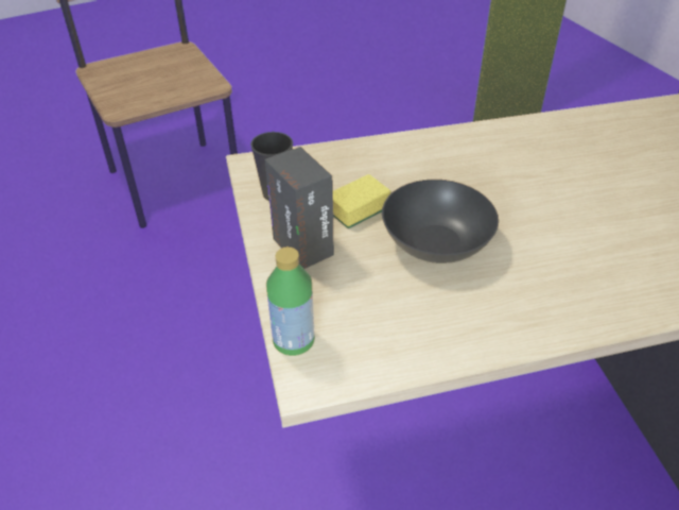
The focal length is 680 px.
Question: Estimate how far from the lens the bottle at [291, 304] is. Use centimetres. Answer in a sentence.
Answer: Along the camera's viewing axis, the bottle at [291, 304] is 89.6 cm out.

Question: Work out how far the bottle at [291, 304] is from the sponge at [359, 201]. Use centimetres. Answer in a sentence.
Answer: In the real scene, the bottle at [291, 304] and the sponge at [359, 201] are separated by 31.9 cm, point to point.

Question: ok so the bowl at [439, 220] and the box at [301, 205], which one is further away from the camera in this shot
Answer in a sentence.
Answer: Comparing the bowl at [439, 220] with the box at [301, 205], the object at greater depth is the bowl.

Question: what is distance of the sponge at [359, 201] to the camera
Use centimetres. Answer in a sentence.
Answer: The sponge at [359, 201] is at a depth of 115.7 cm.

